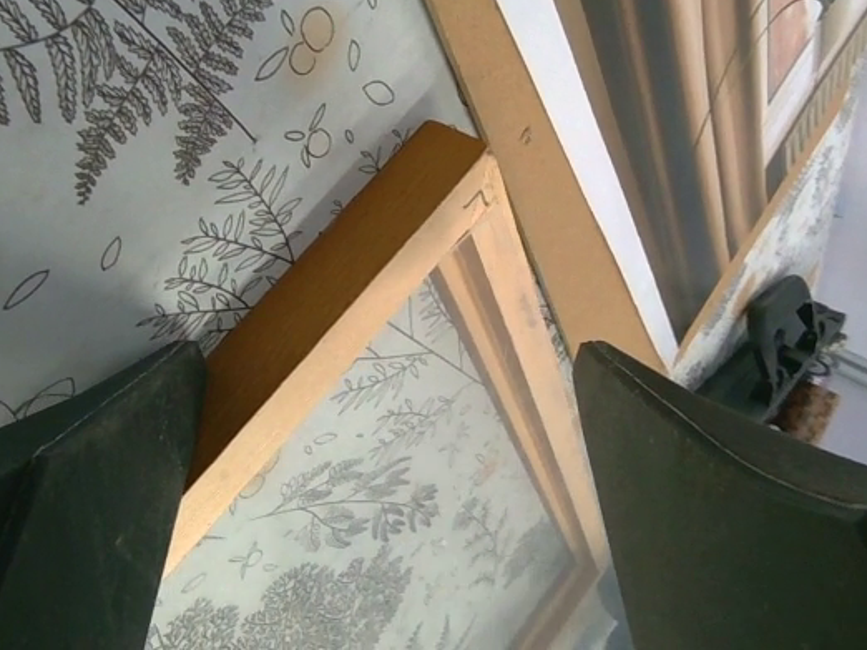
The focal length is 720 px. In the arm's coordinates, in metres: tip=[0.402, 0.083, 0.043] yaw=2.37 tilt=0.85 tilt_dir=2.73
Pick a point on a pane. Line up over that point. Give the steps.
Pane: pixel (386, 546)
Spot straight below the gripper: (350, 322)
Error right in the picture ~ 0.029 m
Error up in the picture ~ -0.135 m
Picture right, in the arm's axes = (cos(yaw), sin(yaw)) = (cos(2.37), sin(2.37)) = (-0.717, 0.697)
Picture up, in the arm's axes = (-sin(yaw), cos(yaw)) = (-0.697, -0.717)
Move = error right * picture right + error up * picture up = 0.029 * (-0.717, 0.697) + (-0.135) * (-0.697, -0.717) = (0.073, 0.117) m
Goal = tip + move = (0.402, 0.083) + (0.073, 0.117) = (0.475, 0.200) m
Distance to move = sqrt(0.073**2 + 0.117**2) = 0.138 m
Lined up before the move (within 0.02 m)? 0.138 >= 0.02, so no
